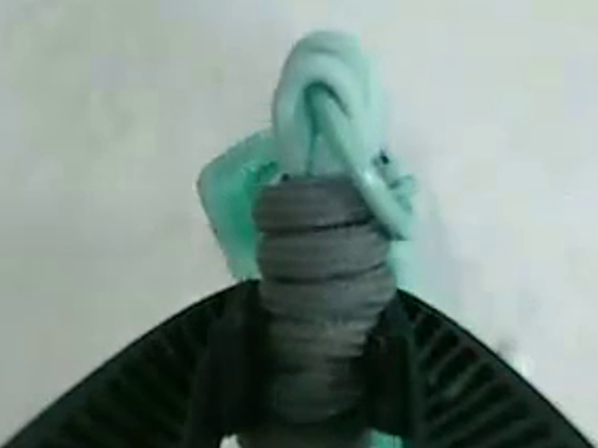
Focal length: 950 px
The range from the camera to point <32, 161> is 358 millimeters.
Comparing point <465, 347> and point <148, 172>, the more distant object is point <148, 172>.
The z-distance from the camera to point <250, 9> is 381 millimeters.
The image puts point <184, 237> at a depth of 357 millimeters.
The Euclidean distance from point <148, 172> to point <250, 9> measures 79 millimeters.
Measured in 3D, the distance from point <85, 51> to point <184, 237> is 83 millimeters.
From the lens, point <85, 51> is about 370 millimeters away.
